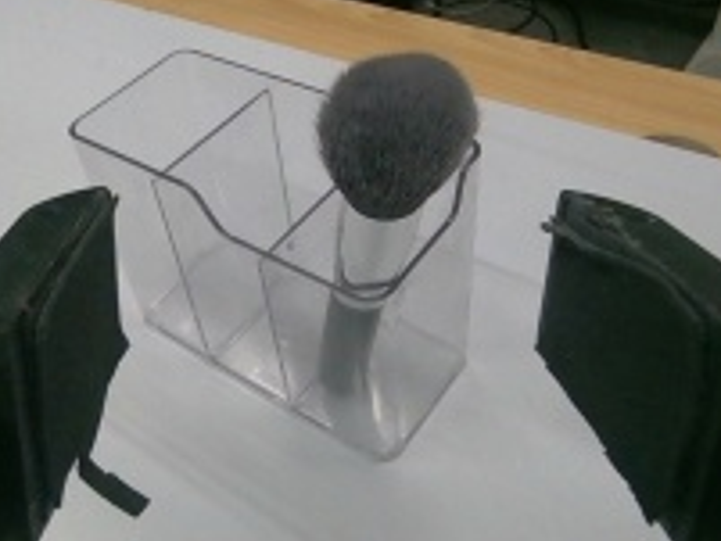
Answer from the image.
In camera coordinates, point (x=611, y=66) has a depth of 477 millimetres.
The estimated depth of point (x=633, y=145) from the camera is 390 millimetres.
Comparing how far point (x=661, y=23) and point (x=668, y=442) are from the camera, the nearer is point (x=668, y=442).
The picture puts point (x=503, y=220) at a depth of 358 millimetres.
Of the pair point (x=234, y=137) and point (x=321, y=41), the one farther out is point (x=321, y=41).
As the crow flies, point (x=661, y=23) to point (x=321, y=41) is 1469 millimetres.
